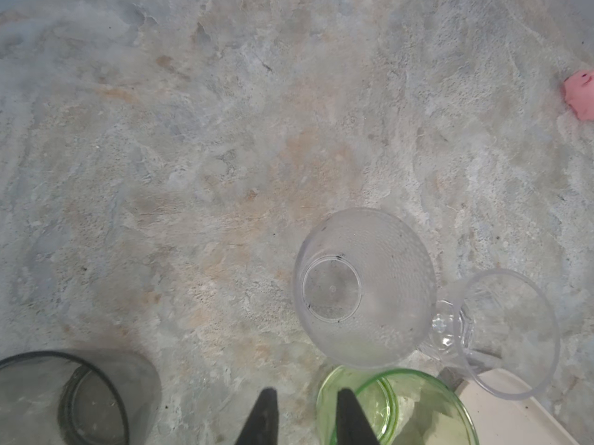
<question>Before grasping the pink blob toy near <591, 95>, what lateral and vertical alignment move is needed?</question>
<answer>right 263 mm / up 61 mm</answer>
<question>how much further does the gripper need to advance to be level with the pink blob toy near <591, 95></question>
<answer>241 mm</answer>
